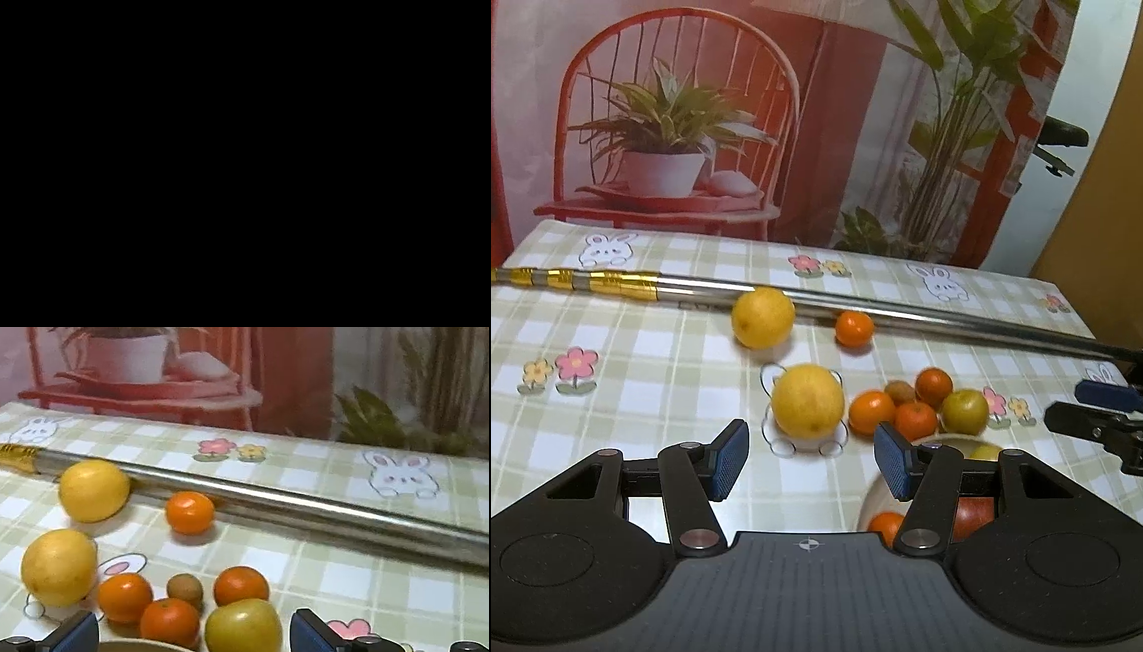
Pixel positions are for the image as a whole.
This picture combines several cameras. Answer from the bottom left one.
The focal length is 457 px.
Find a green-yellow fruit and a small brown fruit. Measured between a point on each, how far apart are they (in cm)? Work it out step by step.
Green-yellow fruit: pixel (243, 637), depth ≈ 25.0 cm
Small brown fruit: pixel (186, 590), depth ≈ 30.6 cm
Offset across the image ≈ 3.8 cm
Depth offset = 30.6 - 25.0 = 5.6 cm
Distance = sqrt(offset across the image^2 + depth offset^2) = sqrt(3.8^2 + 5.6^2) = 6.8 cm
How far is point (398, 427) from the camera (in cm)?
63.4
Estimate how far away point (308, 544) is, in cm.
35.6
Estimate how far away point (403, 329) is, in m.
0.546
